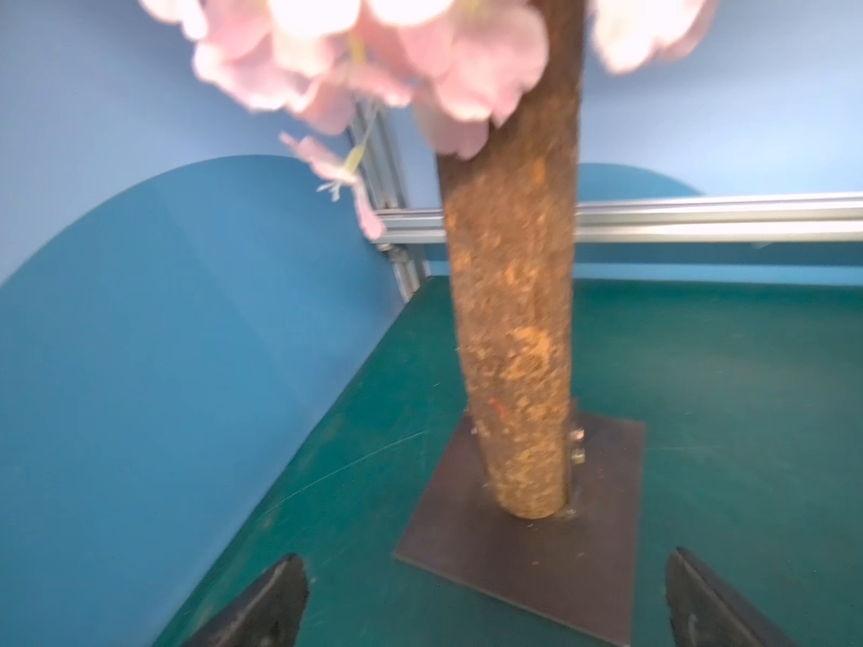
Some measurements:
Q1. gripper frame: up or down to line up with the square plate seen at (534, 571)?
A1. Move the gripper down.

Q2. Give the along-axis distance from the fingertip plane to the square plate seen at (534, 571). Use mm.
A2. The square plate seen at (534, 571): 66 millimetres.

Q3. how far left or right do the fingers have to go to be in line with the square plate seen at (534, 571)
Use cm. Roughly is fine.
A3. Approximately 3 centimetres to the right.

